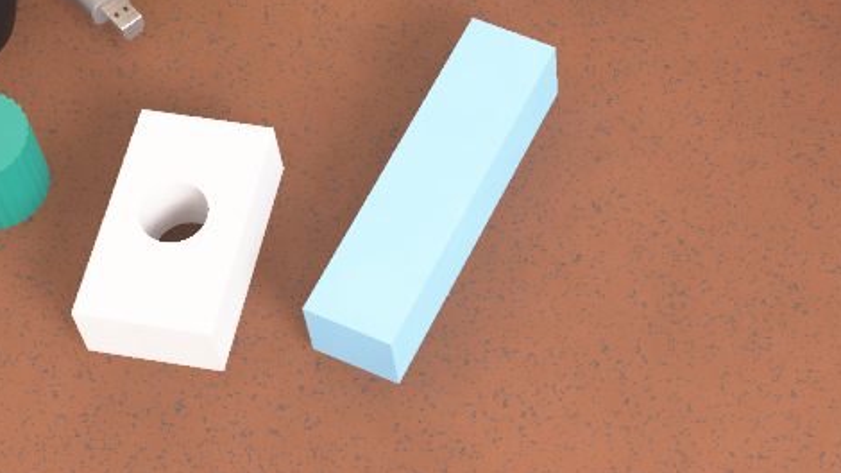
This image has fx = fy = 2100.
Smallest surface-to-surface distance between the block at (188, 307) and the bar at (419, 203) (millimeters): 24
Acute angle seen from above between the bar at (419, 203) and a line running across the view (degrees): 63
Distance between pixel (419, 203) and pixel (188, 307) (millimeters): 72
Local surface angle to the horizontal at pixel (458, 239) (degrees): 88
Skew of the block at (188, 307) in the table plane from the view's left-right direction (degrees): 78
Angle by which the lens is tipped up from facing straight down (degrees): 30
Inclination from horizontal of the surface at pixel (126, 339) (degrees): 90
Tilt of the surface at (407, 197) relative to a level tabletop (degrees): 0
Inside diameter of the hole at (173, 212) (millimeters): 20
